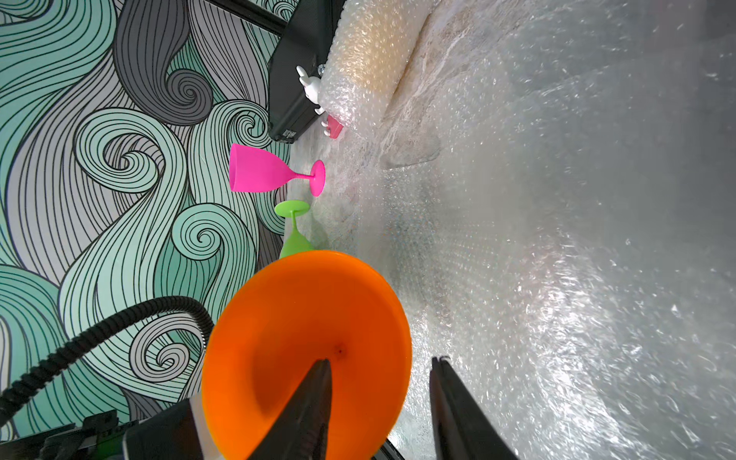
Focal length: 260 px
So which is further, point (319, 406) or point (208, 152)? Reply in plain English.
Point (208, 152), by depth.
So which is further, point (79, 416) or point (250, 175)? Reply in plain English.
Point (79, 416), by depth.
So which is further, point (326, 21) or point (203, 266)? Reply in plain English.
Point (203, 266), by depth.
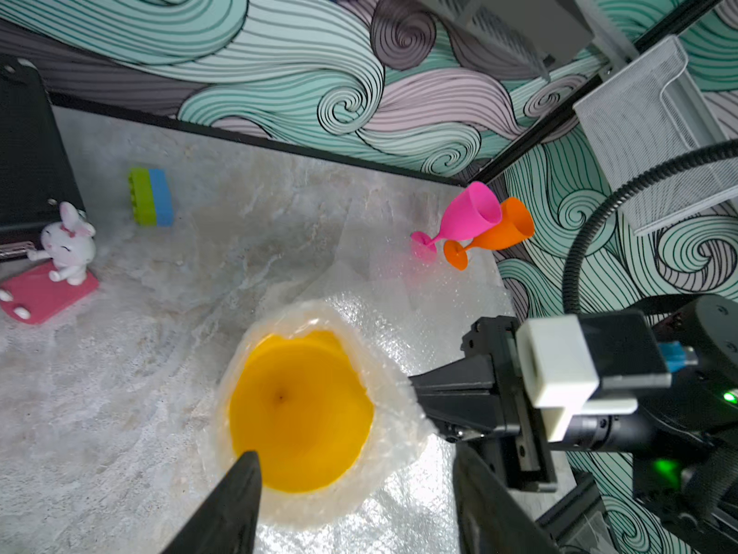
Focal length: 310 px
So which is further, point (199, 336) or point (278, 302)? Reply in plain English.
Point (278, 302), by depth.
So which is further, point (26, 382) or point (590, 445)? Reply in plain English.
Point (26, 382), by depth.
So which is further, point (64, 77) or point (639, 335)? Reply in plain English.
Point (64, 77), by depth.
